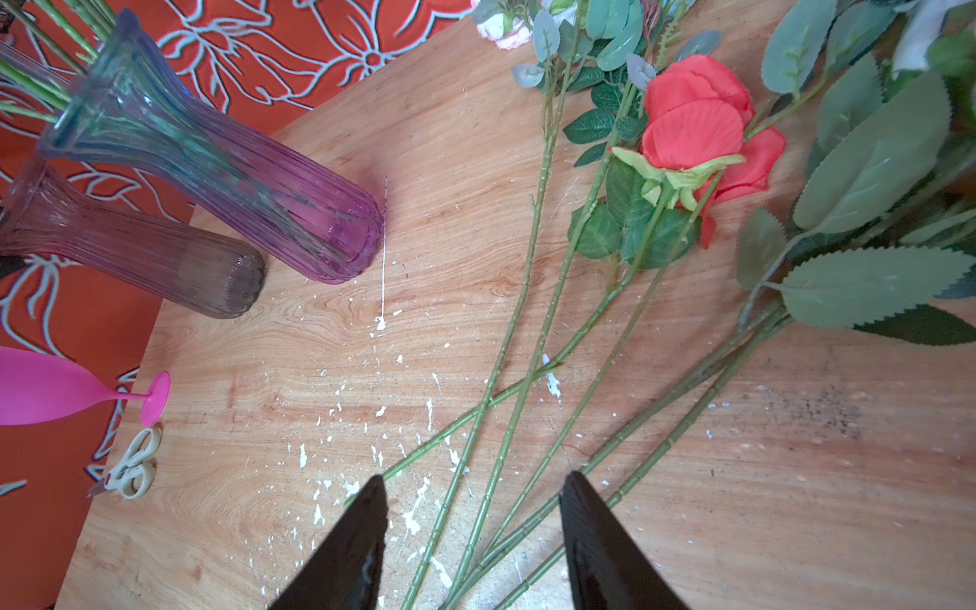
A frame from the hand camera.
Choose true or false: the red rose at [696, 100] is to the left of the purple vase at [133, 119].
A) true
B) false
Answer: B
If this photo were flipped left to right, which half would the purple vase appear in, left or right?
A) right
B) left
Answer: A
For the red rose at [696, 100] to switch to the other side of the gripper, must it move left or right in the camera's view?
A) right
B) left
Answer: B
